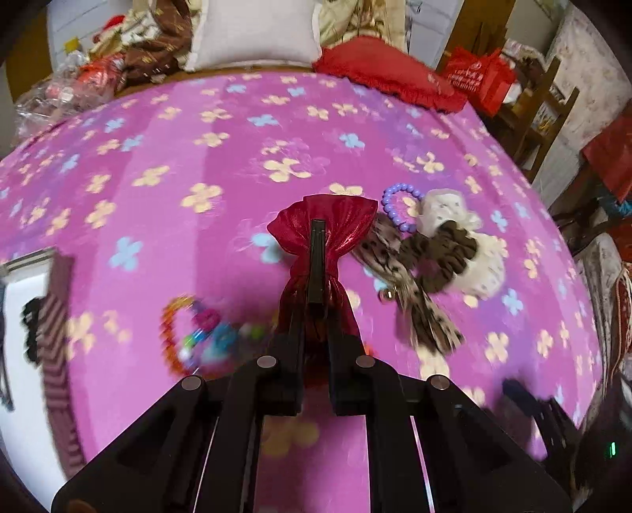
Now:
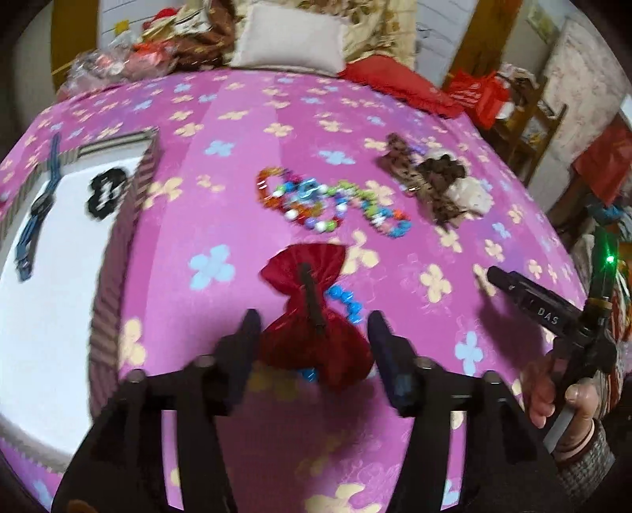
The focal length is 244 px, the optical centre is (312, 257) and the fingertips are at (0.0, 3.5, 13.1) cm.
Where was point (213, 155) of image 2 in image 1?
[118, 269]
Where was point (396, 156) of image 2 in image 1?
[374, 241]
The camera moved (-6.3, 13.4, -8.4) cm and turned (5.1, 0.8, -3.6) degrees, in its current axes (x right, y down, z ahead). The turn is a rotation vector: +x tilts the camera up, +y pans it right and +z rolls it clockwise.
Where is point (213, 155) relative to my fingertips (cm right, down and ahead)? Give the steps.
Match in image 1: (118, 269)
Lens distortion: too large to triangulate
Estimated depth ≈ 24.9 cm
Right of the camera ≈ -11.5 cm
Down from the camera ≈ -11.9 cm
From the fingertips = (right, down, depth) − fingertips = (-11.5, -11.9, 24.9) − (0.0, 3.5, 13.1) = (-11.5, -15.4, 11.8) cm
Between the fingers? no
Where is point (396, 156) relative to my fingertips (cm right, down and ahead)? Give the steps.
Match in image 1: (374, 241)
Lens distortion: too large to triangulate
Estimated depth ≈ 27.3 cm
Right of the camera ≈ 10.5 cm
Down from the camera ≈ -12.7 cm
From the fingertips = (right, down, depth) − fingertips = (10.5, -12.7, 27.3) − (0.0, 3.5, 13.1) = (10.5, -16.2, 14.2) cm
Between the fingers? no
